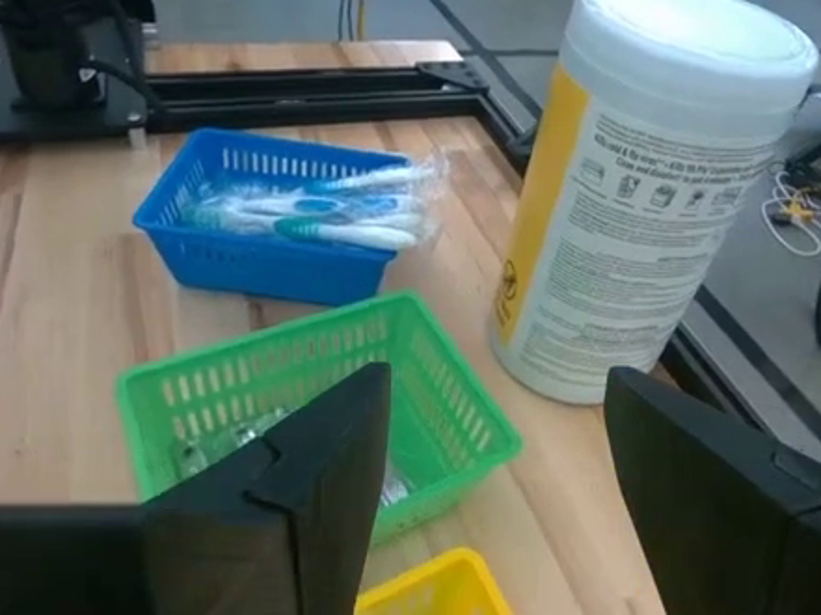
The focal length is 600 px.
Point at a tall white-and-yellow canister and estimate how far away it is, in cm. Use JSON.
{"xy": [654, 187], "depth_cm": 25.8}
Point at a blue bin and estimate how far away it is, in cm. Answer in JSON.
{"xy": [265, 224], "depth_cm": 37.0}
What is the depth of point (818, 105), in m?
2.811
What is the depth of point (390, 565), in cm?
27.9
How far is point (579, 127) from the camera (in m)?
0.263
